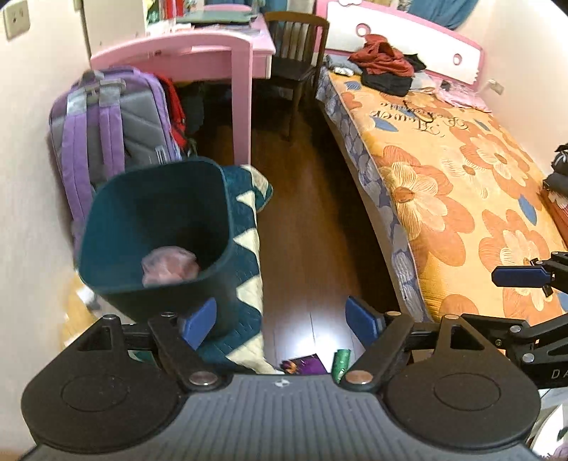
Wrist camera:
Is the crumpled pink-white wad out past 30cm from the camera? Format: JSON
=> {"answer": true}
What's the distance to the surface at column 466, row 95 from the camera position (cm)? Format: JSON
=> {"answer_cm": 146.9}
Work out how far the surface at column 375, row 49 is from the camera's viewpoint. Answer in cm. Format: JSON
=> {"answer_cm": 124.8}
